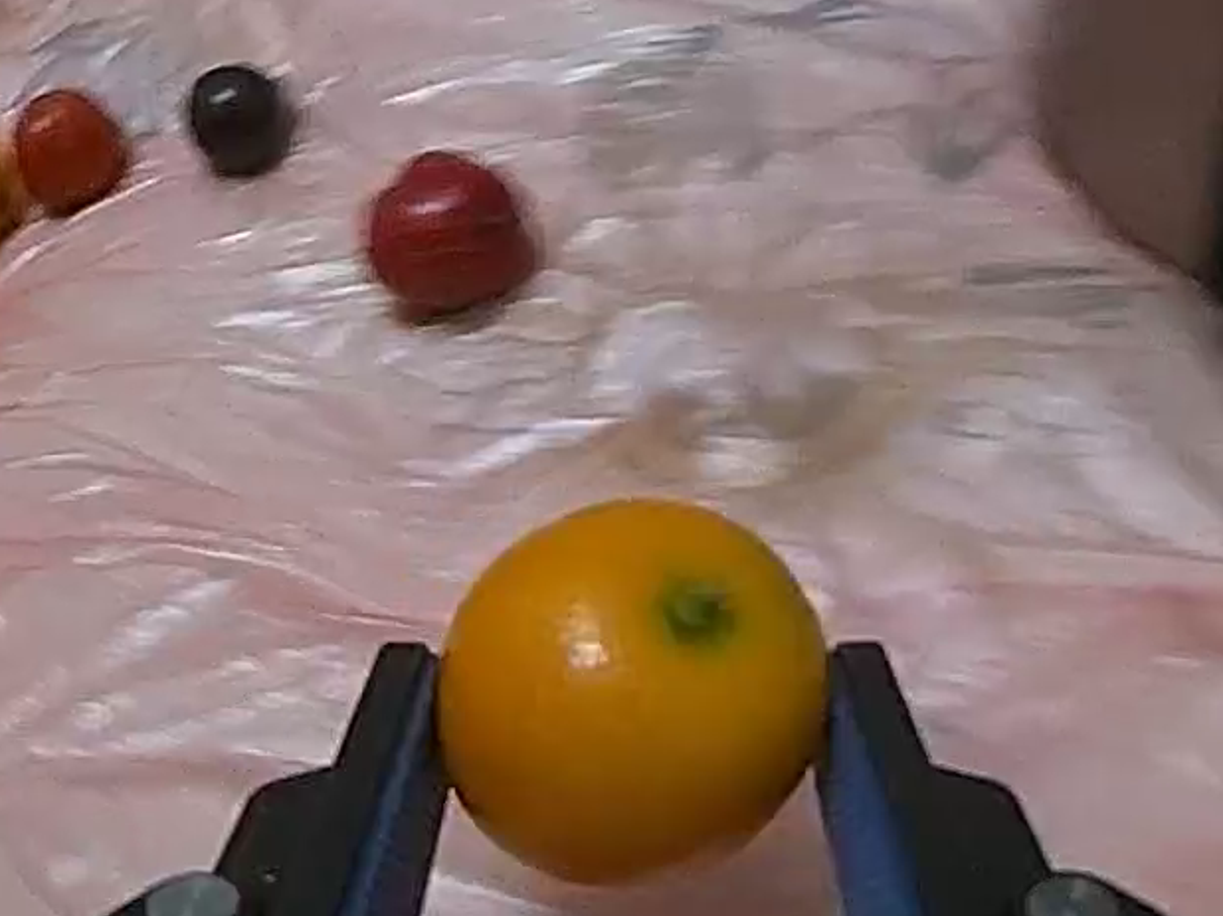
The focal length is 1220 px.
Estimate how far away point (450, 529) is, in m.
0.209
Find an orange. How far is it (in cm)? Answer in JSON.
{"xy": [636, 669], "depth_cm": 10.0}
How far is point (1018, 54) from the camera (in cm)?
29.7
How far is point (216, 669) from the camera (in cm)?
19.1
